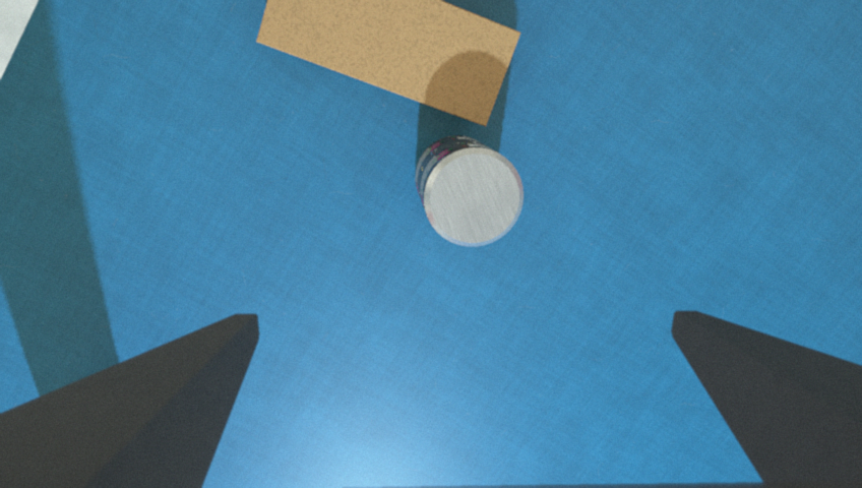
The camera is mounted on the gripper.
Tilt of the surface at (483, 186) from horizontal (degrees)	0
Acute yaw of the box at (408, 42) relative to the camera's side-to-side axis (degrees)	20
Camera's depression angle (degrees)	74
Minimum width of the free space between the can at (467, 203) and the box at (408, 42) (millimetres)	14
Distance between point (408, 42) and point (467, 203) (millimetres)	133
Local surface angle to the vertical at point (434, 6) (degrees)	90
